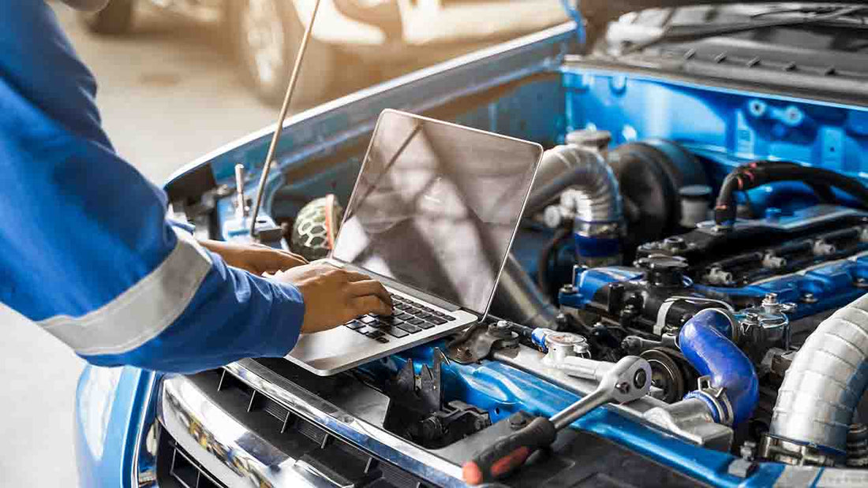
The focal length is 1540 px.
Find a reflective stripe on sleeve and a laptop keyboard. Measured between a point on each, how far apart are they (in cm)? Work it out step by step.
Reflective stripe on sleeve: at (139, 304), depth ≈ 167.7 cm
Laptop keyboard: at (399, 321), depth ≈ 202.8 cm
Offset across the image ≈ 27.9 cm
Depth offset = 202.8 - 167.7 = 35.1 cm
Straight-line distance = √(offset across the image² + depth offset²) = √(27.9² + 35.1²) = 44.8 cm
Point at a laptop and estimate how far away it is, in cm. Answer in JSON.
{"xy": [424, 235], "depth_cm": 217.4}
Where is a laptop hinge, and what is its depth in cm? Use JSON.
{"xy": [402, 288], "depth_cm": 217.3}
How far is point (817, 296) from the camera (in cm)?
219.1
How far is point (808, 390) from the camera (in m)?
1.75
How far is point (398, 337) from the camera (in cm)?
198.1
